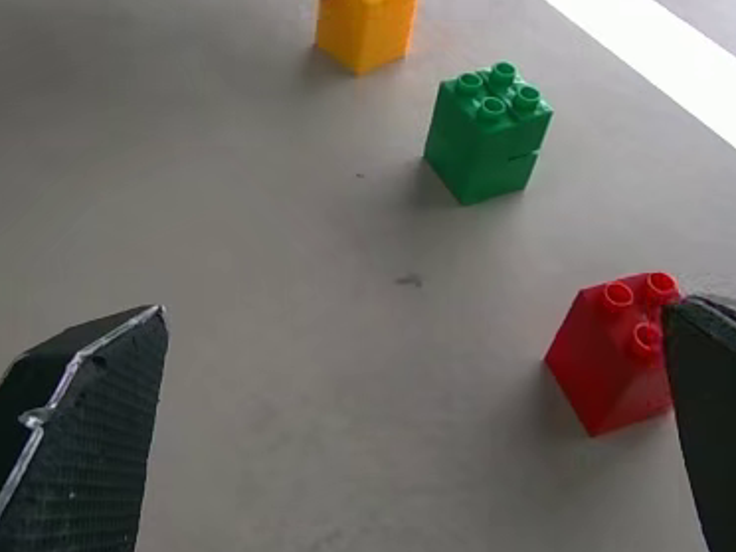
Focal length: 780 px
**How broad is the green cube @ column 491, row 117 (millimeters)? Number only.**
43

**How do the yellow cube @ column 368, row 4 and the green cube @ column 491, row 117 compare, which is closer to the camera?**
green cube

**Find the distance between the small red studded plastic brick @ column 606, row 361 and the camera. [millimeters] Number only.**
224

